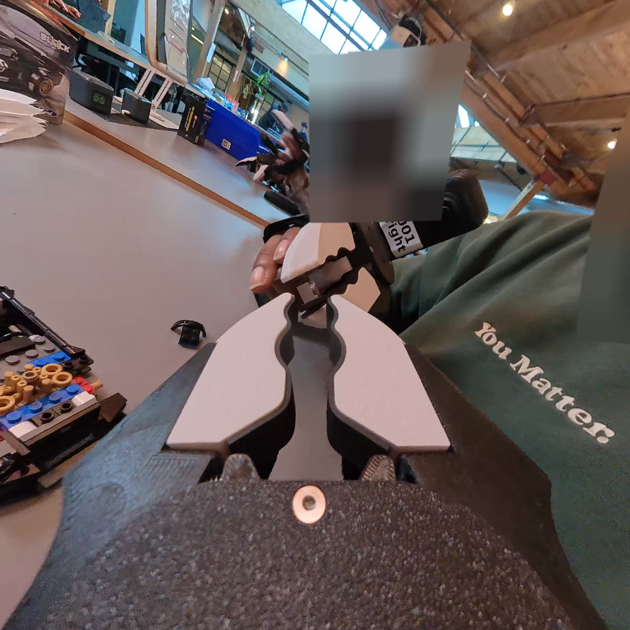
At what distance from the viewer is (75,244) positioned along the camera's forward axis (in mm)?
274

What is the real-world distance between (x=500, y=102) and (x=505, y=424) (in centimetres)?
630.5

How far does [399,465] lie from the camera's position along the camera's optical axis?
6.2cm

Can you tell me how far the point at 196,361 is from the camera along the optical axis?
3.35 inches

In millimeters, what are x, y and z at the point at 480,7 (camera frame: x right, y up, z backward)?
(2102, 3906, -3498)

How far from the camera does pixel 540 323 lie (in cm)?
24.4

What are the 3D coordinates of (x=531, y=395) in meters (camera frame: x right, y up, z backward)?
(0.178, -0.066, -0.222)

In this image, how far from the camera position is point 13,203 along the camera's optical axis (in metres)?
0.28

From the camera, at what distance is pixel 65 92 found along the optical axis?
464mm

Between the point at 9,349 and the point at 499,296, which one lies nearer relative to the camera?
the point at 9,349

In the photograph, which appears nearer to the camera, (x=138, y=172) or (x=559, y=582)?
(x=559, y=582)

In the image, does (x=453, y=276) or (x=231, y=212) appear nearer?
(x=453, y=276)

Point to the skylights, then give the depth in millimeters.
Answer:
[337,23], 4899 millimeters

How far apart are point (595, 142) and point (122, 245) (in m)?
6.51

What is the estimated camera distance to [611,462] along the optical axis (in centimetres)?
17.3

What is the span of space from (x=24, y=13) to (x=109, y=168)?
19.5 centimetres

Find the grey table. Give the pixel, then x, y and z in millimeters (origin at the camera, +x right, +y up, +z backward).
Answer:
[96,239], at (-240, 82, -298)

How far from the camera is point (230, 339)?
3.73 inches

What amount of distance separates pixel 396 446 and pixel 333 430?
1.8 centimetres
